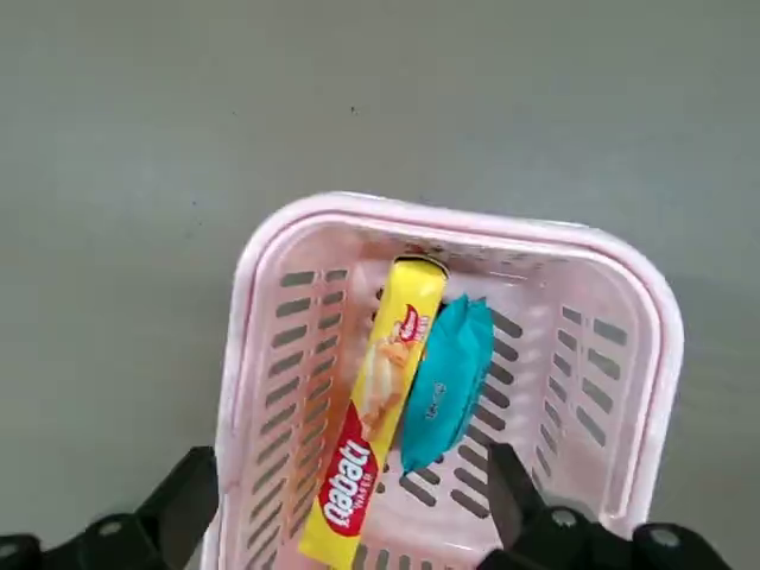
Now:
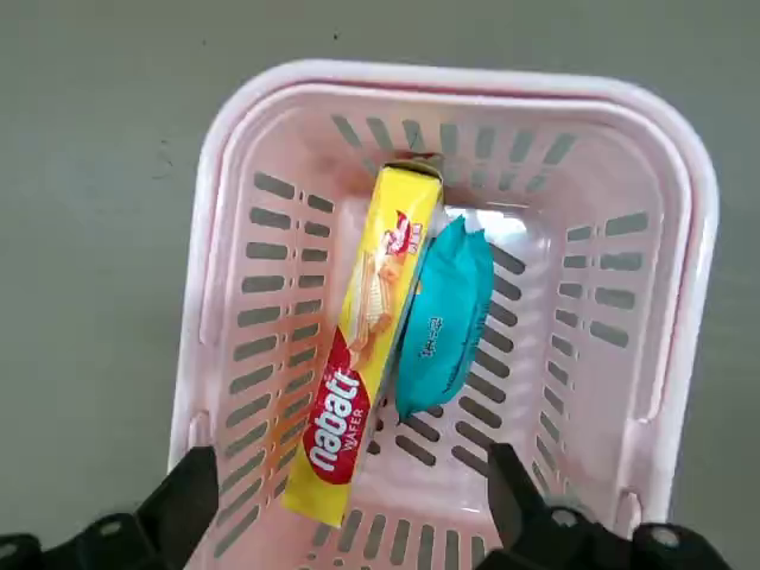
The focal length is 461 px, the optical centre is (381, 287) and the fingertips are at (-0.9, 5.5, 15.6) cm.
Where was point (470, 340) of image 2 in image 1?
[470, 405]
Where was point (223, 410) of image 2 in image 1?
[251, 481]
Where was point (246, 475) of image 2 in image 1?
[268, 526]
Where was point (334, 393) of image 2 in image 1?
[347, 459]
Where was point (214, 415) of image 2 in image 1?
[243, 486]
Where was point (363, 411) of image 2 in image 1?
[372, 476]
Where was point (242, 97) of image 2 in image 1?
[276, 222]
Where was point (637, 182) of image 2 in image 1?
[617, 304]
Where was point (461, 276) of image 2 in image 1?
[463, 350]
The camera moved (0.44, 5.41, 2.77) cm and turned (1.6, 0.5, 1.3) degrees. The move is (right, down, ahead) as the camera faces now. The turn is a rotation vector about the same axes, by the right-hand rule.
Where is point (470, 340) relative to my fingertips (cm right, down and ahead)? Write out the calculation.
Match in image 1: (470, 405)
Lens distortion: small
Without the rotation = (470, 405) rotated by (-1.6, -0.5, -1.3) degrees = (469, 417)
Shift in y = 417 - 340 = 77 px
Pixels from centre = 417 - 287 = 130 px
Depth = (focal length · move down - pixels from centre · move ahead) / shift = (461 · 5.41 - 130 · 2.77) / 77 = (2494.01 - 360.1) / 77 = 2133.91 / 77 = 27.7 cm
Right of the camera = (x - centre x) · depth / focal length = (470 - 381) · 27.7 / 461 = 5.3 cm
Down from the camera = (y - centre y) · depth / focal length = (340 - 287) · 27.7 / 461 = 3.2 cm
Offset = (right, down, depth) - fingertips = (5.3, 3.2, 27.7) - (-0.9, 5.5, 15.6) = (6.2, -2.3, 12.1) cm
Between the fingers? no
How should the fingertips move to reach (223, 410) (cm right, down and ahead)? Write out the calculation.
Match in image 1: (251, 481)
Lens distortion: small
Without the rotation = (251, 481) rotated by (-1.6, -0.5, -1.3) degrees = (250, 500)
Shift in y = 500 - 410 = 90 px
Pixels from centre = 500 - 287 = 213 px
Depth = (focal length · move down - pixels from centre · move ahead) / shift = (461 · 5.41 - 213 · 2.77) / 90 = (2494.01 - 590.01) / 90 = 1904 / 90 = 21.2 cm
Right of the camera = (x - centre x) · depth / focal length = (223 - 381) · 21.2 / 461 = -7.3 cm
Down from the camera = (y - centre y) · depth / focal length = (410 - 287) · 21.2 / 461 = 5.7 cm
Offset = (right, down, depth) - fingertips = (-7.3, 5.7, 21.2) - (-0.9, 5.5, 15.6) = (-6.4, 0.2, 5.6) cm
Between the fingers? no
